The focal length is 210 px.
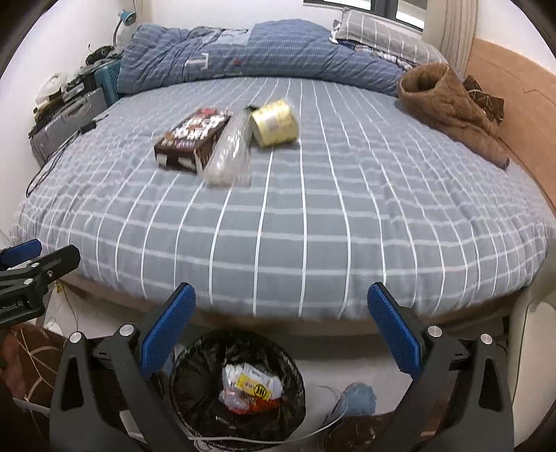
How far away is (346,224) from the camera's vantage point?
245 mm

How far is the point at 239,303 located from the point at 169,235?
117 millimetres

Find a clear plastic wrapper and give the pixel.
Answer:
(229, 152)

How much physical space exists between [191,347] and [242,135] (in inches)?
16.43

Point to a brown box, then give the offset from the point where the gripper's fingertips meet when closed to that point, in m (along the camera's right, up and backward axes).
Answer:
(194, 137), offset (-0.146, 0.182, -0.177)

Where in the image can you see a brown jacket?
(451,108)

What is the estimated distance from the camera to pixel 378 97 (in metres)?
0.714

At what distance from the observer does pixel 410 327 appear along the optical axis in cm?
6.8

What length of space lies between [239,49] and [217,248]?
0.931 metres

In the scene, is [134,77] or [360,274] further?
[134,77]

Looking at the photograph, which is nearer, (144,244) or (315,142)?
(144,244)

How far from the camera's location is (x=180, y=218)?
247mm

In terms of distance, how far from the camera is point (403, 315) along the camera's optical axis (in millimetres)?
76

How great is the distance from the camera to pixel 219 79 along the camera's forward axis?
0.798m

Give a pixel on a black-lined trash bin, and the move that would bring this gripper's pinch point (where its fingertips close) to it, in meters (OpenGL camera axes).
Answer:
(238, 386), offset (-0.131, -0.424, -0.355)

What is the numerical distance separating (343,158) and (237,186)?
0.191 m

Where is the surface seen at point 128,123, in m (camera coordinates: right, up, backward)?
(-0.495, 0.330, -0.491)

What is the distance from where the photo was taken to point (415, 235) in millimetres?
247

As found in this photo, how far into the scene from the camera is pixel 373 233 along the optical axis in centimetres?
24.4

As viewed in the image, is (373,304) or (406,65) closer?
(373,304)

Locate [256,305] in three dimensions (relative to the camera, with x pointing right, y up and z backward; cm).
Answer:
(-2.9, -8.6, -22.2)
